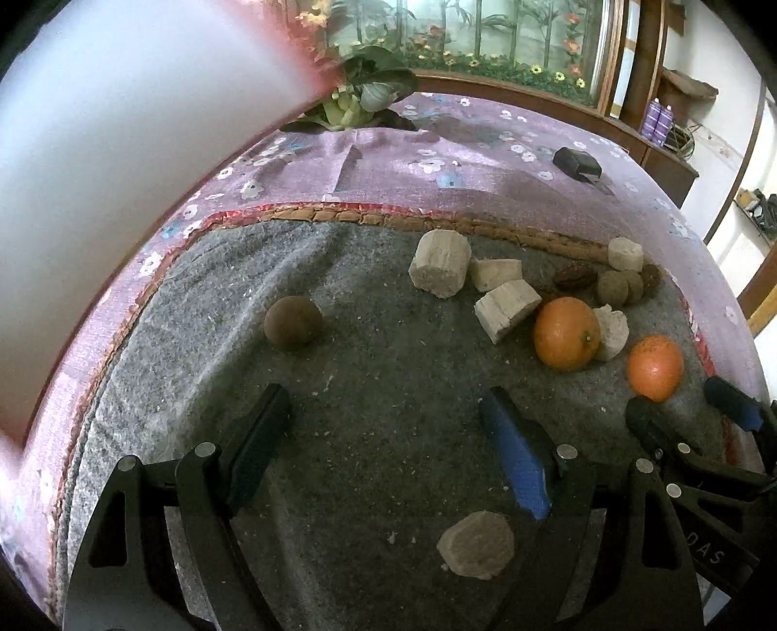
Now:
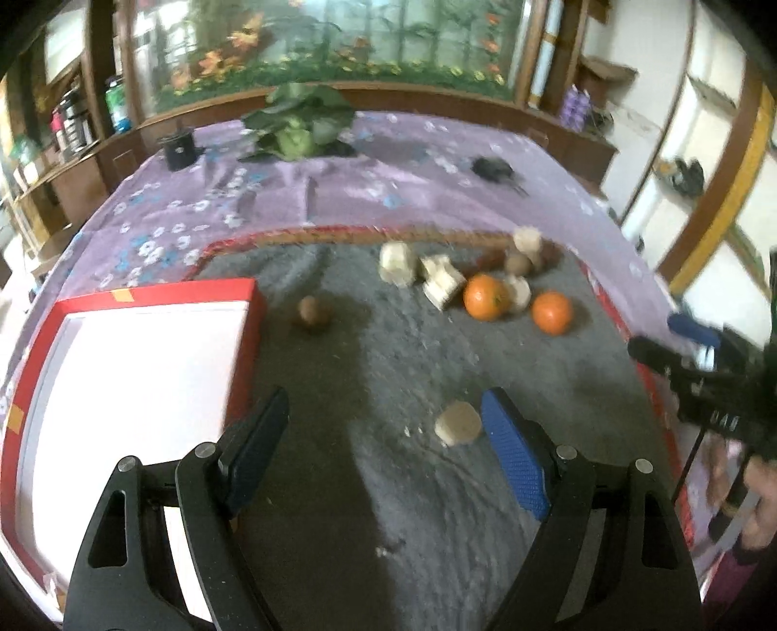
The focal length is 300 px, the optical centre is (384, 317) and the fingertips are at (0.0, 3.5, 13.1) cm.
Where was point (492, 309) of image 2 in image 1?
[575, 352]
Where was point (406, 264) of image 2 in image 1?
[453, 264]
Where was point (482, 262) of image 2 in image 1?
[565, 278]
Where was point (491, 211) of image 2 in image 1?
[576, 211]
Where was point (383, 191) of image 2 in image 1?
[440, 169]
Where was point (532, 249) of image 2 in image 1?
[631, 267]
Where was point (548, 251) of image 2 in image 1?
[649, 274]
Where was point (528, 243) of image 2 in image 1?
[626, 259]
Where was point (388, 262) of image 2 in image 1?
[427, 257]
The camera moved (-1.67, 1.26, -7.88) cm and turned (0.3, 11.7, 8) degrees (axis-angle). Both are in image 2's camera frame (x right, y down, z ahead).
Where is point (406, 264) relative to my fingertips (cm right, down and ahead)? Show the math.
Match in image 1: (453, 264)
Lens distortion: small
Corrected for the turn = (453, 264) rotated by (-0.3, -11.7, -8) degrees = (383, 262)
Parallax in x = 383 - 406 = -23 px
Pixels from centre = 383 - 384 = -1 px
Depth = (focal length · move right - pixels from centre · move ahead) / parallax = (300 · (-1.67) - (-1) · (-7.88)) / (-23) = (-501 - 7.88) / (-23) = -508.88 / (-23) = 22.1 cm
Right of the camera = (x - centre x) · depth / focal length = (406 - 384) · 22.1 / 300 = 1.6 cm
Down from the camera = (y - centre y) · depth / focal length = (264 - 317) · 22.1 / 300 = -3.9 cm
From the fingertips = (right, down, depth) - fingertips = (1.6, -3.9, 22.1) - (0.0, 3.5, 13.1) = (1.6, -7.4, 9.0) cm
Is that point where the fingertips would close? no
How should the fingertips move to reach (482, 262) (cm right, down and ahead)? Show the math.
Match in image 1: (565, 278)
Lens distortion: too large to triangulate
Estimated depth ≈ 24.7 cm
Right of the camera ≈ 8.5 cm
Down from the camera ≈ -4.8 cm
From the fingertips = (right, down, depth) - fingertips = (8.5, -4.8, 24.7) - (0.0, 3.5, 13.1) = (8.5, -8.3, 11.6) cm
Is that point where the fingertips would close? no
